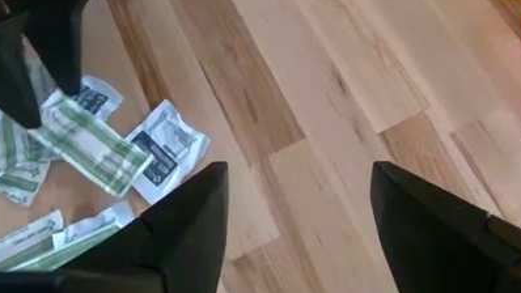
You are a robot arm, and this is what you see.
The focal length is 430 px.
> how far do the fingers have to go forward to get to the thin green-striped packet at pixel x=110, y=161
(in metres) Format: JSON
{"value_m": 0.154}
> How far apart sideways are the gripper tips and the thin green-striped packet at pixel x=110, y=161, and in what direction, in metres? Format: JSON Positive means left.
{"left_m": 0.112}
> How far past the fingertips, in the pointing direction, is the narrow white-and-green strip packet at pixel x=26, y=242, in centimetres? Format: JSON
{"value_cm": 12.0}
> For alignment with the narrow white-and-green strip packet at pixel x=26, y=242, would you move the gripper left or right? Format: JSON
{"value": "left"}
